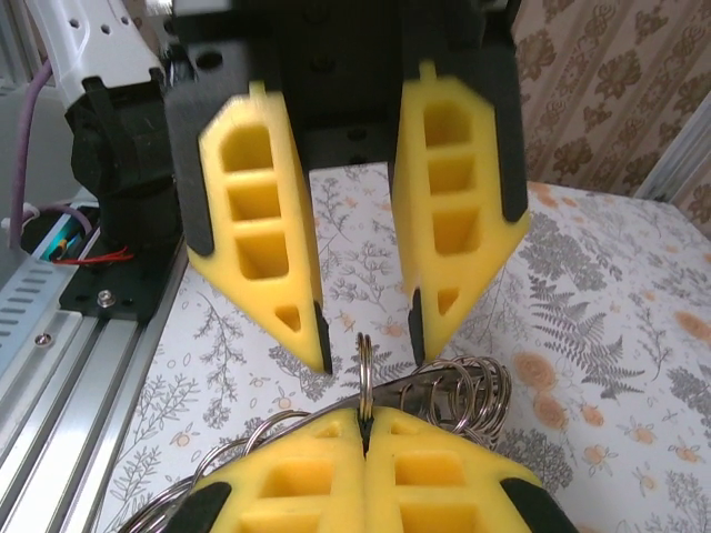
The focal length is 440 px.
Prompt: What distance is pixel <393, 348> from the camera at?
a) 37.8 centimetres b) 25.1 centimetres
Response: a)

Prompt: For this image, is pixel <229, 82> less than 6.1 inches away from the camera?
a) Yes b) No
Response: a)

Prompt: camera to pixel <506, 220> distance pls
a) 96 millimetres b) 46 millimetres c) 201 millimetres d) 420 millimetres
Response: a)

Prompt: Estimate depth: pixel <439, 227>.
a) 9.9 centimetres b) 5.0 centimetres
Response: a)

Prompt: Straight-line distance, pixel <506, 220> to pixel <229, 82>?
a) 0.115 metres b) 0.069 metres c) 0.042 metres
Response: b)

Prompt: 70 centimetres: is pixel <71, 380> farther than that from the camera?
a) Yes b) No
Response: b)

